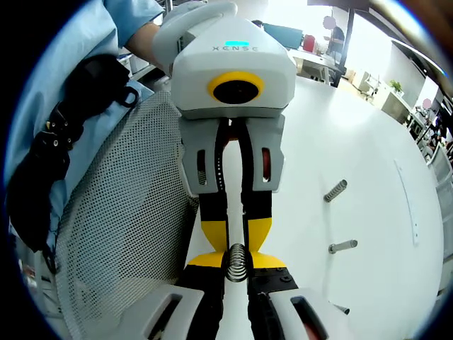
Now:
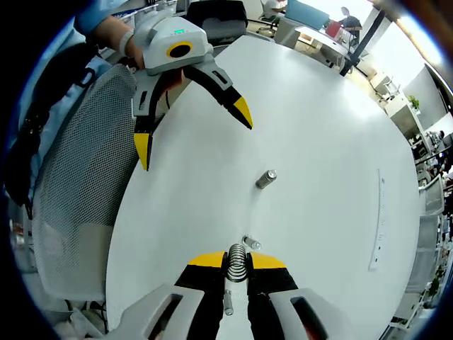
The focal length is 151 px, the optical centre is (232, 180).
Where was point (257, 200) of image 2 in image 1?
[330, 212]
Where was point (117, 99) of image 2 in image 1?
[167, 130]
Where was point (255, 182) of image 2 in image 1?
[324, 196]
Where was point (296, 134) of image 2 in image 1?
[334, 149]
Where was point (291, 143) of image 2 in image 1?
[333, 157]
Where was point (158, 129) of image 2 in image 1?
hidden
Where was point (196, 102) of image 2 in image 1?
hidden
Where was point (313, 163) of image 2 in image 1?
[353, 170]
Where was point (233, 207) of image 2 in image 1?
[314, 222]
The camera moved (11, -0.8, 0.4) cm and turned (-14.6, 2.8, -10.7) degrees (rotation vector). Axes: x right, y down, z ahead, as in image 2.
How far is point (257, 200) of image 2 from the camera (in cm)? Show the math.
In image 1: (330, 212)
Lens distortion: too large to triangulate
Depth by eye ≈ 23.4 cm
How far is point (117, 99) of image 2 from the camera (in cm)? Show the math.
In image 1: (167, 130)
Lens distortion: too large to triangulate
Depth by eye ≈ 17.9 cm
